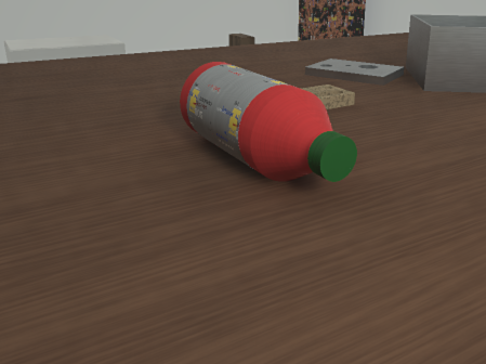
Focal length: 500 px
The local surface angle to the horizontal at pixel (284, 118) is 49°.
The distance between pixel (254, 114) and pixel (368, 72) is 15 inches.
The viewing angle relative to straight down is 66°.
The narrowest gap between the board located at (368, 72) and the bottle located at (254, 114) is 10 inches.
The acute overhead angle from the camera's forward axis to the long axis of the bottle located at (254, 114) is 29°.
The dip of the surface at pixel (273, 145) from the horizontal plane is 85°.
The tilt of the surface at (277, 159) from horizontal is 74°.
